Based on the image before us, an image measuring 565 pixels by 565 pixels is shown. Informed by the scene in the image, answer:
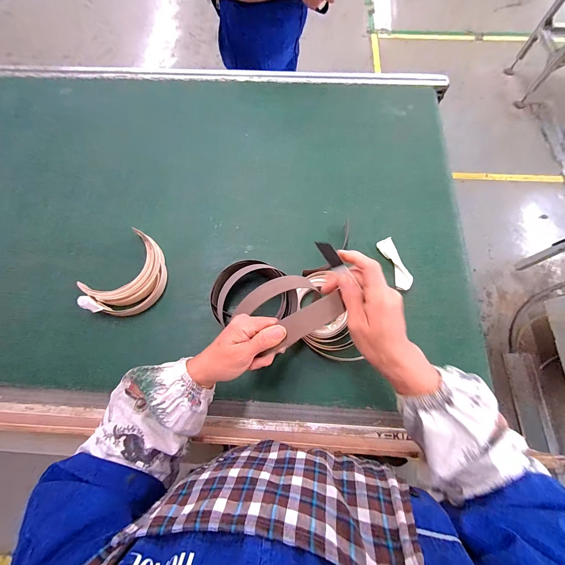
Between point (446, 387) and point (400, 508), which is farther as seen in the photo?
point (446, 387)

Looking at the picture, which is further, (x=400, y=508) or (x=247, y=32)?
(x=247, y=32)

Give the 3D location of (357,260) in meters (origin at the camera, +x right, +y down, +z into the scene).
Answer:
(0.081, -0.024, 0.283)

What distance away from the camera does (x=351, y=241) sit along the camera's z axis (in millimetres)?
543

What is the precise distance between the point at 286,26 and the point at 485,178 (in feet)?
5.209

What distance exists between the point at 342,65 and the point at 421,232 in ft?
7.845

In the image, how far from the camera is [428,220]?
0.551 meters

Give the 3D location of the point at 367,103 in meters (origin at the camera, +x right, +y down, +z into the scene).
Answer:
(0.220, -0.463, 0.675)

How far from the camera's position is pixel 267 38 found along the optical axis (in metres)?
0.873

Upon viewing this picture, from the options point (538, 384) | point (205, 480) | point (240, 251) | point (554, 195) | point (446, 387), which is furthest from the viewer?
point (554, 195)

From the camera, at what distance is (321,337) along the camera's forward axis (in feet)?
1.522

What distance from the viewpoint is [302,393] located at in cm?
45.4

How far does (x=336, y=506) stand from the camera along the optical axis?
0.214 metres

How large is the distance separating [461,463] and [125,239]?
2.182 feet

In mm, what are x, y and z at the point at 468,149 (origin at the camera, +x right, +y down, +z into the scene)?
(1281, -919, 1800)

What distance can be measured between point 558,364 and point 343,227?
1522 mm

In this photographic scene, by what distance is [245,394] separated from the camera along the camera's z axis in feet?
1.487

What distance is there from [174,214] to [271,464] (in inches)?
20.49

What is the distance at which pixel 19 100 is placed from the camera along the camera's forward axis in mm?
689

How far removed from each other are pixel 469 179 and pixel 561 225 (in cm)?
61.9

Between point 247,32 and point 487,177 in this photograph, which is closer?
point 247,32

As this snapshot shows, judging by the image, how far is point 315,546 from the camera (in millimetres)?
186

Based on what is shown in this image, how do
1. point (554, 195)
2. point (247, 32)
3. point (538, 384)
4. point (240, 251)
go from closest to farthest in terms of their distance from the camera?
point (240, 251) → point (247, 32) → point (538, 384) → point (554, 195)
